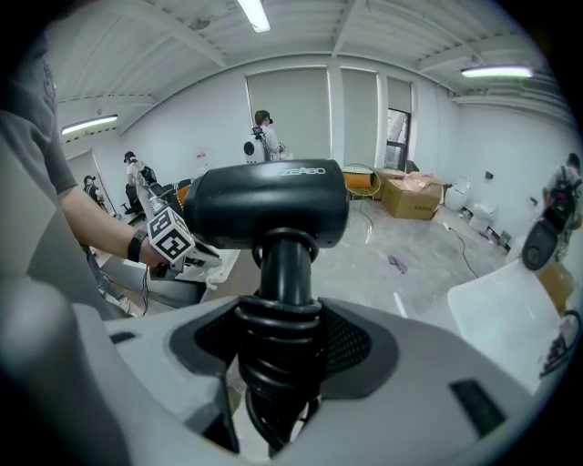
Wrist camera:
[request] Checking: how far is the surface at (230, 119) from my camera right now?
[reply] 219.4cm.
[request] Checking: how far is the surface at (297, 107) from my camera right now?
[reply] 207.9cm.
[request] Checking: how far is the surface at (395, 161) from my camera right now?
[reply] 256.6cm.
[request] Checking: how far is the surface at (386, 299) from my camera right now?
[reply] 88.9cm.
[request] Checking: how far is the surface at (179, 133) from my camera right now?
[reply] 226.8cm.
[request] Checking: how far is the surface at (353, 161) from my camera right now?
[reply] 252.6cm.
